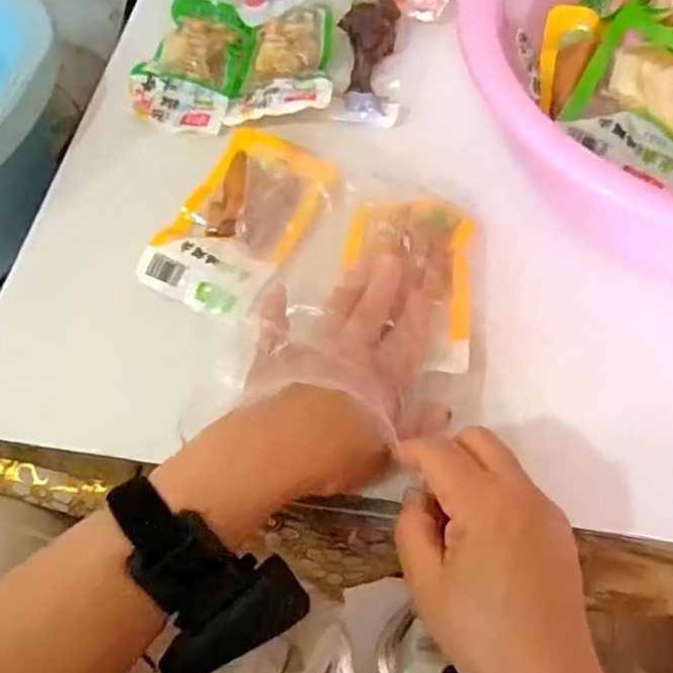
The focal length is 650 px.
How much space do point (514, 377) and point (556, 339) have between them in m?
0.040

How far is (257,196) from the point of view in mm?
432

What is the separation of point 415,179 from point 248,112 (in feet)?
0.426

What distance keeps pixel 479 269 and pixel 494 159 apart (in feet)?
0.336

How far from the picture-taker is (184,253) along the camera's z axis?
420mm

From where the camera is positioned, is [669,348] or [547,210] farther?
[547,210]

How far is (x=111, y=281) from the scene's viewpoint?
42.0 centimetres

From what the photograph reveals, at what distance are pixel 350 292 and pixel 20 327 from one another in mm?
209

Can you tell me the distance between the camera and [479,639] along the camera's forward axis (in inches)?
10.10

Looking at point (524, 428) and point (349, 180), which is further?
point (349, 180)

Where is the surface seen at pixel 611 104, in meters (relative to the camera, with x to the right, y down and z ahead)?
(0.167, -0.141, 0.409)

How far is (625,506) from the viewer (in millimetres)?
343

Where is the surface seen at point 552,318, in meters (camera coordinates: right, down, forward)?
(0.132, -0.010, 0.402)

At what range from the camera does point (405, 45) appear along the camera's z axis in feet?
1.697

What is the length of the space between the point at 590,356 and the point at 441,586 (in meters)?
0.186

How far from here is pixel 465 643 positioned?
258mm

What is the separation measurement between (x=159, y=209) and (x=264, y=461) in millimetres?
224

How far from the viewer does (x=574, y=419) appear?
1.209 feet

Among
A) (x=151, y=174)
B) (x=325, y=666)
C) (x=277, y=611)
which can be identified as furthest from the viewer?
(x=325, y=666)

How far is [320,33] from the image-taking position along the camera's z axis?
0.505m

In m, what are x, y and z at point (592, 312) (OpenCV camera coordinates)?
(0.158, -0.014, 0.406)

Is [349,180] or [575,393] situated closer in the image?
[575,393]

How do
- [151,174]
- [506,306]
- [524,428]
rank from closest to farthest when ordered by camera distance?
1. [524,428]
2. [506,306]
3. [151,174]
